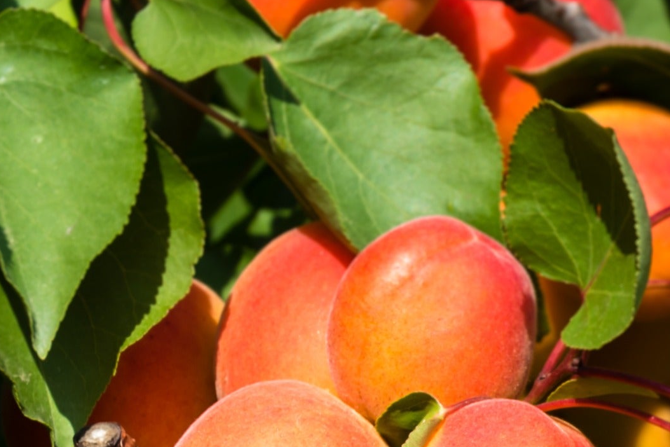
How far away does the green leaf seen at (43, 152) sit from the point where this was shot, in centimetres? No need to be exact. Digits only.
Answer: 38
